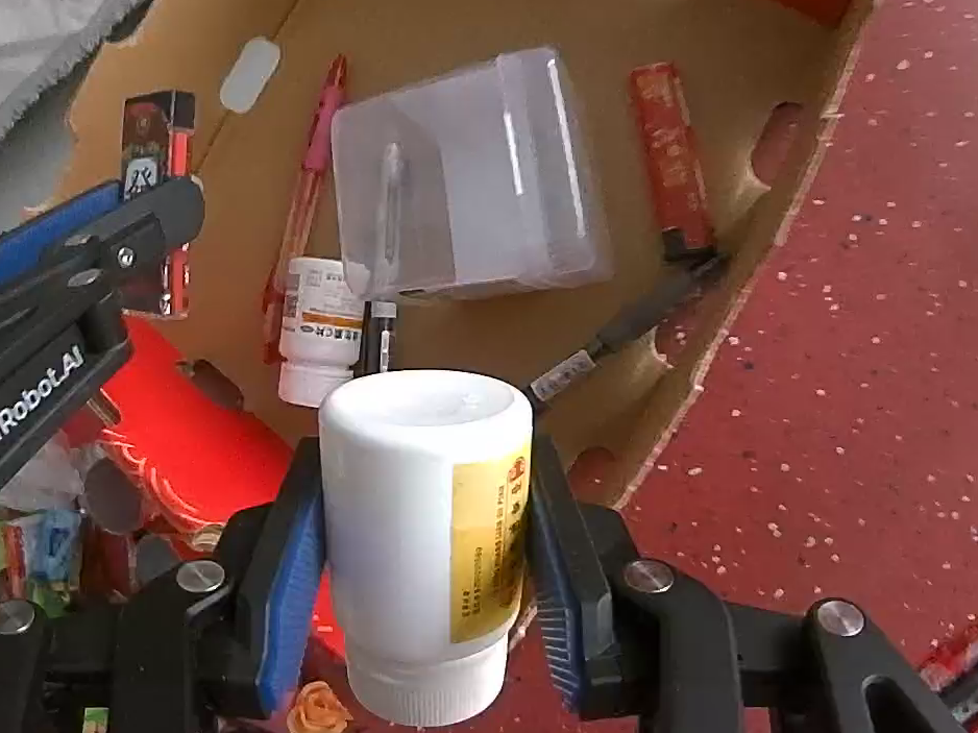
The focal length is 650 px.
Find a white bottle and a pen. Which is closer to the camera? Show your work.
White bottle: at (422, 453), depth ~ 8.9 cm
Pen: at (313, 171), depth ~ 28.0 cm
Compare the depths: 8.9 < 28.0
Closer: white bottle
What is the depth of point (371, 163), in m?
0.198
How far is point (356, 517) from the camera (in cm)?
9.4
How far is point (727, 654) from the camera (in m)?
0.060
